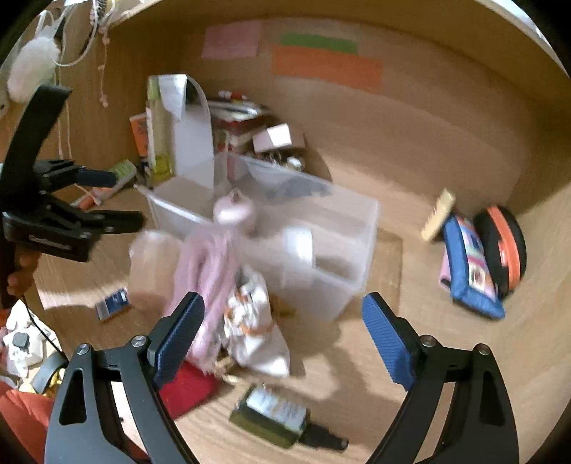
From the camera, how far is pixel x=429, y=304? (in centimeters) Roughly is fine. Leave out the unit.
25
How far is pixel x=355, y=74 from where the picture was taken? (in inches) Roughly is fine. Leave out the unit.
11
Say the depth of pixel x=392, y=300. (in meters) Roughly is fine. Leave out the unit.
0.25
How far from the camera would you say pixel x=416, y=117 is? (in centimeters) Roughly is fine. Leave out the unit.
28
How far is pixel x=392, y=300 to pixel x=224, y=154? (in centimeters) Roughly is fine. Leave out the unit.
33
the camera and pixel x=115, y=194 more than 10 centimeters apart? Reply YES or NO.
YES
